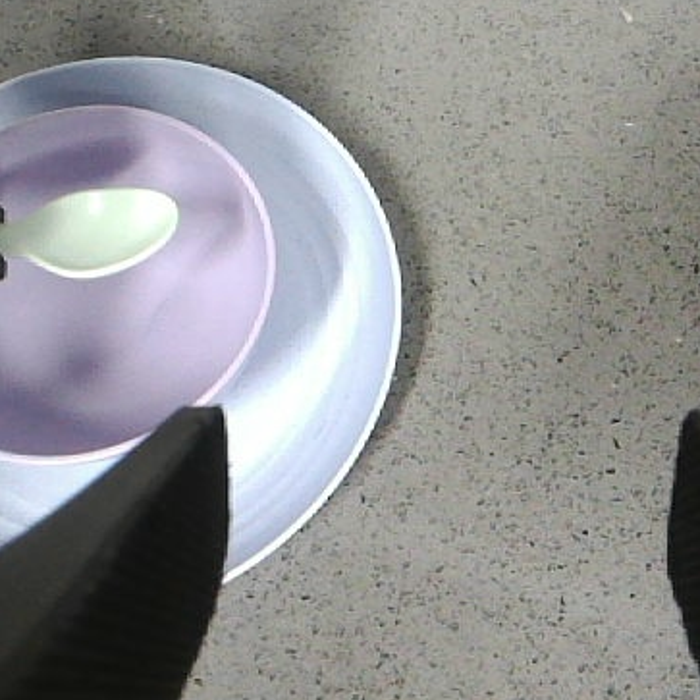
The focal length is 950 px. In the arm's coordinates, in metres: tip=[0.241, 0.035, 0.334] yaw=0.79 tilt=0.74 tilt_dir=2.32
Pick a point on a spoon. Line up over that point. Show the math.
Spoon: at (93, 232)
Spot straight below the gripper: (416, 563)
Offset right in the image ~ -0.119 m
Offset up in the image ~ 0.109 m
Image right, in the arm's axes = (cos(yaw), sin(yaw)) = (cos(0.79), sin(0.79)) = (0.704, 0.710)
Image up, in the arm's axes = (-sin(yaw), cos(yaw)) = (-0.710, 0.704)
Move = offset right * image right + offset up * image up = -0.119 * (0.704, 0.710) + 0.109 * (-0.710, 0.704) = (-0.161, -0.008) m
Goal = tip + move = (0.241, 0.035) + (-0.161, -0.008) = (0.080, 0.027) m
Length of the move = sqrt((-0.161)**2 + (-0.008)**2) = 0.161 m
Already lined up (within 0.02 m)? 0.161 >= 0.02, so no
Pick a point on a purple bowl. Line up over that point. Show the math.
Purple bowl: at (37, 365)
Spot straight below the gripper: (416, 563)
Offset right in the image ~ -0.149 m
Offset up in the image ~ 0.071 m
Image right, in the arm's axes = (cos(yaw), sin(yaw)) = (cos(0.79), sin(0.79)) = (0.704, 0.710)
Image up, in the arm's axes = (-sin(yaw), cos(yaw)) = (-0.710, 0.704)
Move = offset right * image right + offset up * image up = -0.149 * (0.704, 0.710) + 0.071 * (-0.710, 0.704) = (-0.155, -0.056) m
Goal = tip + move = (0.241, 0.035) + (-0.155, -0.056) = (0.086, -0.021) m
Length of the move = sqrt((-0.155)**2 + (-0.056)**2) = 0.165 m
Already lined up (within 0.02 m)? 0.165 >= 0.02, so no
